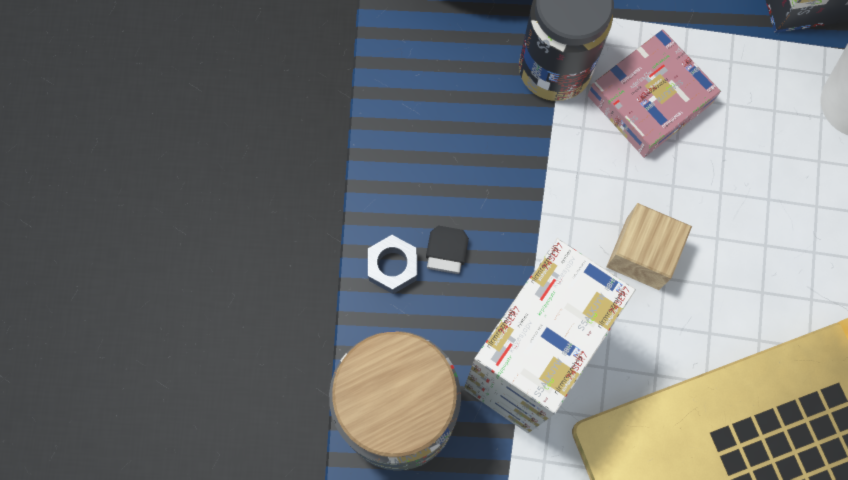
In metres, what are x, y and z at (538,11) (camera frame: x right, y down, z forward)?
(0.085, -0.170, 0.777)

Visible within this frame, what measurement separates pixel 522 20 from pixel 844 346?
0.379m

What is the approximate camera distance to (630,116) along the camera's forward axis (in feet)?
2.800

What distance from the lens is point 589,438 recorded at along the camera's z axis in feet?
2.636

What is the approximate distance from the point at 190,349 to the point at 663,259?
83.0cm

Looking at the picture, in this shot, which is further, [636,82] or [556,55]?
[636,82]

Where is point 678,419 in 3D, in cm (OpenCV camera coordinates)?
(19.7, 13.9, 80.7)

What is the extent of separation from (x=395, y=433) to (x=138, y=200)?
36.58 inches

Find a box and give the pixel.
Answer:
(547, 337)

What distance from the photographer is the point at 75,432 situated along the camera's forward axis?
4.645 feet

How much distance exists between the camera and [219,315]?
1.458 metres

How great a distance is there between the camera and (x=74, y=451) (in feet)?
4.624

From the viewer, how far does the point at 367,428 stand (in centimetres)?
67.8

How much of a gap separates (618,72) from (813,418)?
31.6cm

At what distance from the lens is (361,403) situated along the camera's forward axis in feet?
2.238

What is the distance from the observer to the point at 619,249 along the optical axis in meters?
0.807

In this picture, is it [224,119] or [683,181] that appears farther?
[224,119]

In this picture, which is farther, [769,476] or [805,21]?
[805,21]
